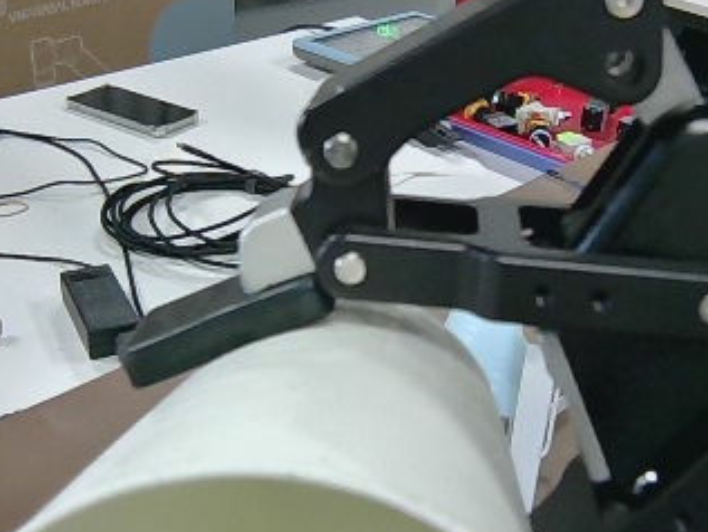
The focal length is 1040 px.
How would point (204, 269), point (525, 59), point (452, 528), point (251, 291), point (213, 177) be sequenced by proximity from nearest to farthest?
point (452, 528) → point (525, 59) → point (251, 291) → point (204, 269) → point (213, 177)

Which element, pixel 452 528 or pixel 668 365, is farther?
pixel 668 365

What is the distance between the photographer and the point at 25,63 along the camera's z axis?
292.0 centimetres

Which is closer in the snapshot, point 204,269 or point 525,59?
point 525,59

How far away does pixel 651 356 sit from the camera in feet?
0.546

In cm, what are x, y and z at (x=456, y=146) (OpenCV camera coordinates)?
(13.1, -15.2, 130.6)

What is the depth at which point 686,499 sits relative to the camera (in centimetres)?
16.7

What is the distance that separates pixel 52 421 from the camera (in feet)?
2.301

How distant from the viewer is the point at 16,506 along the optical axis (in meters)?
0.634

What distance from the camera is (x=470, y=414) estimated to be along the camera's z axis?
6.54 inches

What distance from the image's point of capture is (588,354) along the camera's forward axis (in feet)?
0.550

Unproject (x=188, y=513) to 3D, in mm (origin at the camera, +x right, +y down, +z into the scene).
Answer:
(-30, 45, 190)

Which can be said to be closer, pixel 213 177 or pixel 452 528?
pixel 452 528

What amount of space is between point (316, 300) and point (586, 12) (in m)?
0.063

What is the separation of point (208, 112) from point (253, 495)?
1.212 metres

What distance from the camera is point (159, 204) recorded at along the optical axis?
3.735ft

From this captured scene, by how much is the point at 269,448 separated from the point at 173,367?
45 millimetres

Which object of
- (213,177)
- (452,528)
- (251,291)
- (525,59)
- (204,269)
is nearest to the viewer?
(452,528)

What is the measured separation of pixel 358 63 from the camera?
0.165 m

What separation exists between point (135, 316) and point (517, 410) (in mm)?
443

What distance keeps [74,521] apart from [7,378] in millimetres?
738

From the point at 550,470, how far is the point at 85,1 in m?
2.640

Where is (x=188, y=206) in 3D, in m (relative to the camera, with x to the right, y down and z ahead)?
(-0.178, -0.064, 1.138)
